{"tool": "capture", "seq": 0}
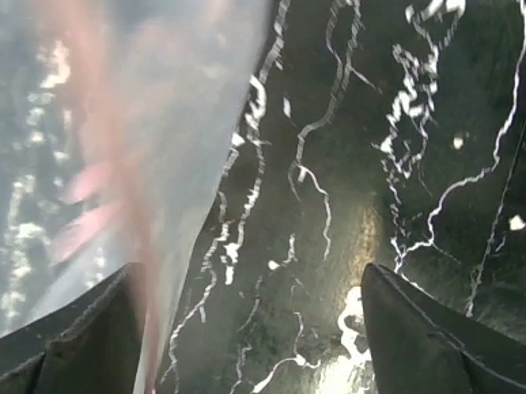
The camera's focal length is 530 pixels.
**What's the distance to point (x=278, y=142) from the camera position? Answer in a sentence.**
The camera is 32.5 cm from point (x=278, y=142).

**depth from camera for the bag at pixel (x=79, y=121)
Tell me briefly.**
Depth: 41.7 cm.

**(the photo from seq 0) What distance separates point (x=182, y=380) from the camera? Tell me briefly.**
Looks like 35.3 cm.

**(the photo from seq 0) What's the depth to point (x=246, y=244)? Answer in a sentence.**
It's roughly 33.3 cm from the lens.

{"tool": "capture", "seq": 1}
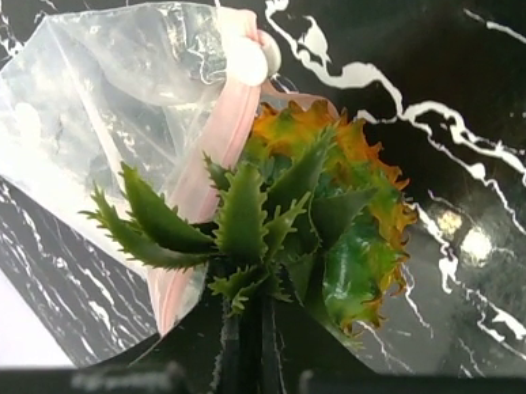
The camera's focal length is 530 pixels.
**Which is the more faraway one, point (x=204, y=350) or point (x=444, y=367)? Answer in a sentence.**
My answer is point (x=444, y=367).

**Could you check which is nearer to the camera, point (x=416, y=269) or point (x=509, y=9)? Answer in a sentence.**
That would be point (x=509, y=9).

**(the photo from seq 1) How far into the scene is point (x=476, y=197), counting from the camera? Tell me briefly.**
24.0 cm.

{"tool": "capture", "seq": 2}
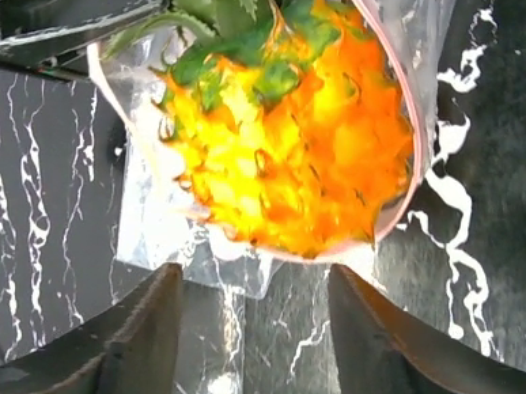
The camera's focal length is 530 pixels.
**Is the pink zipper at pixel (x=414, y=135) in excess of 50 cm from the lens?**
nope

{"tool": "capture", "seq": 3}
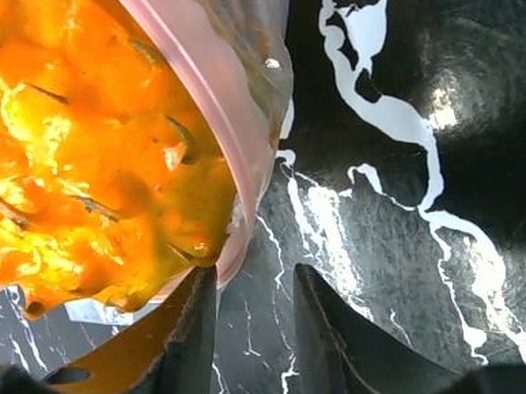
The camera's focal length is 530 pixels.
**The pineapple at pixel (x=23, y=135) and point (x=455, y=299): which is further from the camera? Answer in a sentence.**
Point (x=455, y=299) is further.

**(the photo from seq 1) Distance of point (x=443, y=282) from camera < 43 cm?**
yep

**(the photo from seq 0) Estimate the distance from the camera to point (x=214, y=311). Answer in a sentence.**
I'd estimate 34.2 cm.

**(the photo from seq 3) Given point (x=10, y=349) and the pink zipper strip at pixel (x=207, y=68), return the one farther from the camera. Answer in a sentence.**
Point (x=10, y=349) is more distant.

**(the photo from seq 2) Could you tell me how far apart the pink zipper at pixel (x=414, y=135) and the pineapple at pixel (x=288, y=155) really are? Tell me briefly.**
Straight line: 5.3 cm.

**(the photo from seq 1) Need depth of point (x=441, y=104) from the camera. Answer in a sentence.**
I'd estimate 23.2 cm.

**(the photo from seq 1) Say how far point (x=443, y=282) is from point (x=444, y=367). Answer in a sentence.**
It comes to 5.8 cm.

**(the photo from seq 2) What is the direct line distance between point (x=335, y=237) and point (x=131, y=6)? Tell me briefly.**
Straight line: 12.2 cm.

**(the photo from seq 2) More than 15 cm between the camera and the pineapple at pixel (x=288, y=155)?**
yep

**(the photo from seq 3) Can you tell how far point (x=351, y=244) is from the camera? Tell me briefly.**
Roughly 18.1 cm.

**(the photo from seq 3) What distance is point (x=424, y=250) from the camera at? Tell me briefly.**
16.4 cm or so.

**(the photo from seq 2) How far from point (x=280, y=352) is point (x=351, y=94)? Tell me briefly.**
Approximately 18.7 cm.

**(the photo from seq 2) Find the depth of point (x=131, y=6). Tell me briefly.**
Looks like 21.1 cm.

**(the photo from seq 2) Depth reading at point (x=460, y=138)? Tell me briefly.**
Roughly 26.5 cm from the viewpoint.

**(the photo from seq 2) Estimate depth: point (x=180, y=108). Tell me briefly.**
Somewhere near 20.8 cm.

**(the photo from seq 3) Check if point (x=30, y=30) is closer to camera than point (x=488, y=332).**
yep

